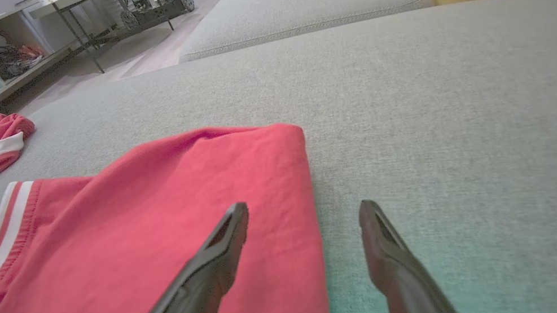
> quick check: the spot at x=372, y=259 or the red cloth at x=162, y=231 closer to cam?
the spot at x=372, y=259
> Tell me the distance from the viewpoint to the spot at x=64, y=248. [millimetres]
152 millimetres
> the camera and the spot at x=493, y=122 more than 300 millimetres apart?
no
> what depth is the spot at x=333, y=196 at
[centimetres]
16 centimetres
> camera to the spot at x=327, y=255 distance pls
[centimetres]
14 centimetres
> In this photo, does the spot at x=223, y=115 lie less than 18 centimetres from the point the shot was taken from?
no
